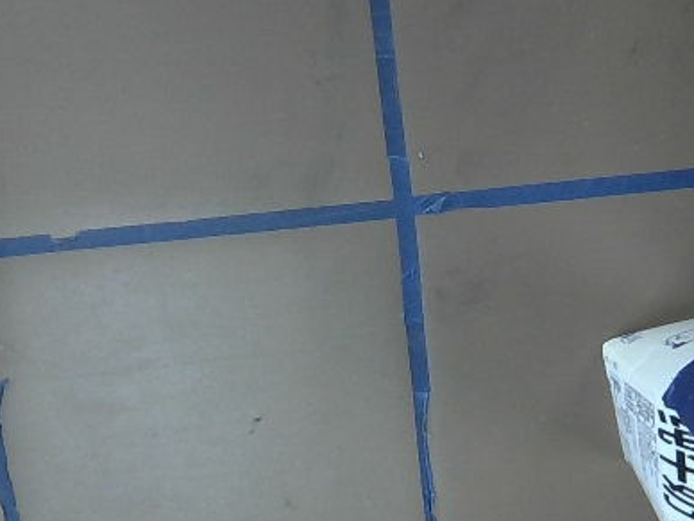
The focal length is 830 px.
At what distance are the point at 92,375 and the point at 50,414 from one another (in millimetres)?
35

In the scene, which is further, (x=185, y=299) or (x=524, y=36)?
(x=185, y=299)

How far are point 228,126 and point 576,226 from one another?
0.189 metres

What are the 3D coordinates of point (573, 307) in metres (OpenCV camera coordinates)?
(0.121, 0.025, 0.436)

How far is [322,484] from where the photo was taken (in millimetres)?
470

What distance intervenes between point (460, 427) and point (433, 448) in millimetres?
20

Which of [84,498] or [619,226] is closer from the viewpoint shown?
[619,226]

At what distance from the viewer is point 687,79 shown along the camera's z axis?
41.1 cm

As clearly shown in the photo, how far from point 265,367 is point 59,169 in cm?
15.0

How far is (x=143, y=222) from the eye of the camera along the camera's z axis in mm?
460

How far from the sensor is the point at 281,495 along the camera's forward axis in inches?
18.68

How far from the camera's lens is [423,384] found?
17.86 inches

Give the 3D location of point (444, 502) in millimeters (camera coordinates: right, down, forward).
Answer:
(55, 137, 463)

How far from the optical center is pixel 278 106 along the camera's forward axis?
441 mm

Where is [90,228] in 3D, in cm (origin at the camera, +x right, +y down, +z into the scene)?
(-13.6, -1.7, 46.4)

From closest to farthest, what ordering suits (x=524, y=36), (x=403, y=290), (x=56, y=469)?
(x=524, y=36), (x=403, y=290), (x=56, y=469)

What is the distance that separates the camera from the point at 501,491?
457 mm

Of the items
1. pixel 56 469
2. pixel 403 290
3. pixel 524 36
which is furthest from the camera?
pixel 56 469

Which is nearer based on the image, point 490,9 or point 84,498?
point 490,9

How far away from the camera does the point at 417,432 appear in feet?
1.504

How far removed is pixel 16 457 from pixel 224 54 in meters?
0.257

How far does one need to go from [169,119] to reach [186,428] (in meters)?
0.170

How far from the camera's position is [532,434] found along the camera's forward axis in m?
0.450
